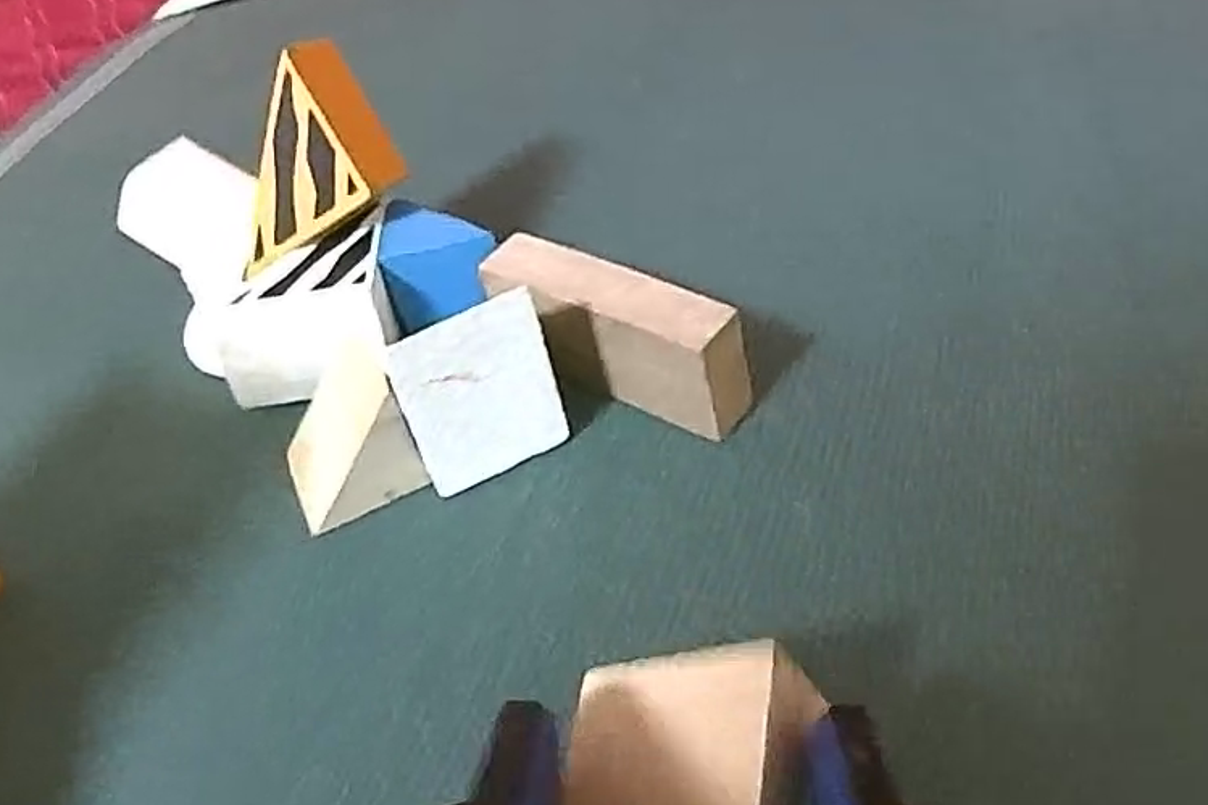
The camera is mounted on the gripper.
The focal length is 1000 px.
Before I pick it up, is the wooden plank near (660, 341) wider than 1 centimetre?
Yes
Is the blue block near (434, 260) nearer to the camera than the plain wooden block near (660, 784), or the other way round?
The plain wooden block
What's the distance to the wooden plank near (660, 341) from the camera position?
About 19.4 centimetres
